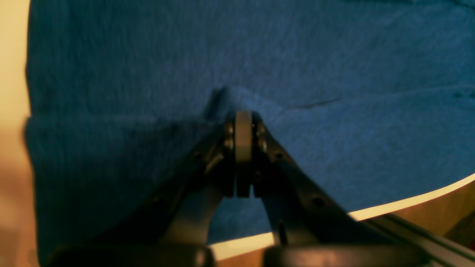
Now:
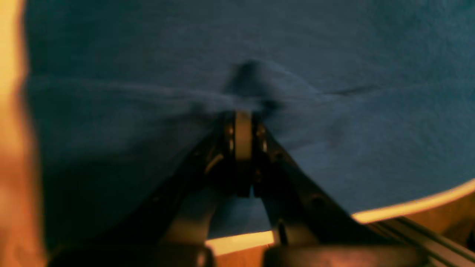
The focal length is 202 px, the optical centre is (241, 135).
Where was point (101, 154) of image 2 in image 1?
[91, 183]
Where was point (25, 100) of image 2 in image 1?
[26, 144]
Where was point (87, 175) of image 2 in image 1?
[81, 203]
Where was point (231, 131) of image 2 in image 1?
on the gripper
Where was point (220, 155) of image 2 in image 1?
on the gripper
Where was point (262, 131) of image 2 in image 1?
on the gripper
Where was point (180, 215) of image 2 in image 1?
on the gripper
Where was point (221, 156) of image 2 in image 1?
on the gripper
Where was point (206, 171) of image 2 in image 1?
on the gripper
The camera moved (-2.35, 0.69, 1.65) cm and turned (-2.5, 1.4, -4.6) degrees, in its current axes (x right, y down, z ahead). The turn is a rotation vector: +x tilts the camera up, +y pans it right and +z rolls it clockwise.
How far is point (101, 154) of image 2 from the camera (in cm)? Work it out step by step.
Same point in image 1: (91, 183)
Lens distortion: small
With the camera's turn undone = (91, 183) rotated by (2.5, -1.4, 4.6) degrees = (81, 162)
Parallax in x = 81 - 101 = -20 px
Pixels from centre = 81 - 241 = -160 px
Depth = (focal length * move right - pixels from centre * move ahead) / parallax = (202 * (-2.35) - (-160) * 1.65) / (-20) = (-474.7 - (-264)) / (-20) = -210.7 / (-20) = 10.5 cm
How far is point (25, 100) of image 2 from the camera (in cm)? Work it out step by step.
Same point in image 1: (26, 144)
Lens distortion: too large to triangulate
Depth by eye ≈ 9.3 cm
